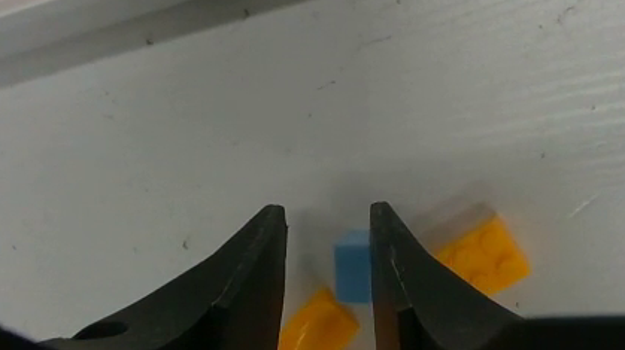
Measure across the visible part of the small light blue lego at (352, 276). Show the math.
Real size ≈ 1.9 cm
Edge pixels: (352, 231), (352, 303)
Size in the image = 303 - 231 = 72 px
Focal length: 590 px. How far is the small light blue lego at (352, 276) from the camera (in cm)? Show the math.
Distance from the camera = focal length · real size / size in the image = 590 · 1.9 / 72 = 15.6 cm
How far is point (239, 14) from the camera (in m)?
0.17
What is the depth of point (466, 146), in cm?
15.6
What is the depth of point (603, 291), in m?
0.15
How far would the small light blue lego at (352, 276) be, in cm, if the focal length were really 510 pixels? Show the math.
Distance from the camera = focal length · real size / size in the image = 510 · 1.9 / 72 = 13.5 cm
